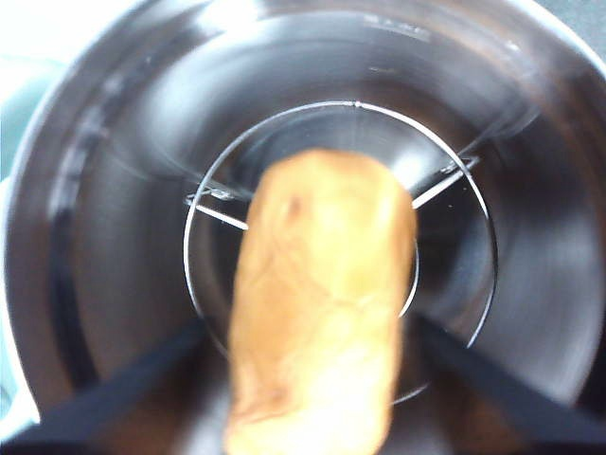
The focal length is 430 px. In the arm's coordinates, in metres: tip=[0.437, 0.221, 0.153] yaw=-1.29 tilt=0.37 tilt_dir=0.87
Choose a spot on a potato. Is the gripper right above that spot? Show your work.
Potato: pixel (320, 314)
Spot straight below the gripper: (314, 328)
Gap right in the picture ≈ 0.006 m
Gap up in the picture ≈ 0.012 m
Picture right, in the arm's axes = (cos(yaw), sin(yaw)) = (cos(-1.29), sin(-1.29)) = (0.277, -0.961)
Picture up, in the arm's axes = (-sin(yaw), cos(yaw)) = (0.961, 0.277)
Move = gap right × picture right + gap up × picture up = 0.006 × (0.277, -0.961) + 0.012 × (0.961, 0.277) = (0.013, -0.002) m
Goal = tip + move = (0.437, 0.221) + (0.013, -0.002) = (0.450, 0.219) m
Length of the move = √(0.013² + (-0.002)²) = 0.013 m
Lined up (within 0.02 m)? 0.013 < 0.02, so yes
